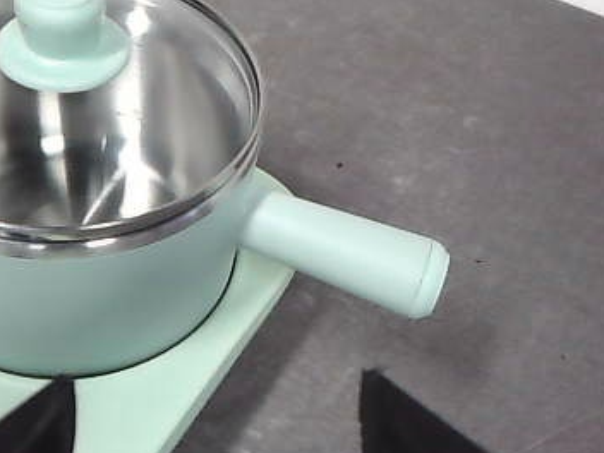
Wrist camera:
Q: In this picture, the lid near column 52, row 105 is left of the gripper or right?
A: For the lid near column 52, row 105, it's left.
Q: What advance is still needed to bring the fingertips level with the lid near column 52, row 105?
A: 17.9 cm more.
